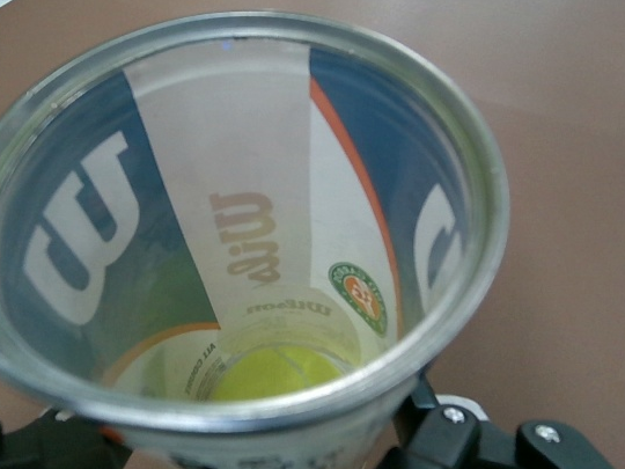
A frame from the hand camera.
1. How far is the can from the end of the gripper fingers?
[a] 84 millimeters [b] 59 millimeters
b
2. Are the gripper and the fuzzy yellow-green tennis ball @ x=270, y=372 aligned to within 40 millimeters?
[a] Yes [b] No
a
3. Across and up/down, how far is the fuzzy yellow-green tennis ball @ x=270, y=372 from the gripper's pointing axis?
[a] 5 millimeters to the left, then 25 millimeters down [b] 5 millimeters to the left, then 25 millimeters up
a
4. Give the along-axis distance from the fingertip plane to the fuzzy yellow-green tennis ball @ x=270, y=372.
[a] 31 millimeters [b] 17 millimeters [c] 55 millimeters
c
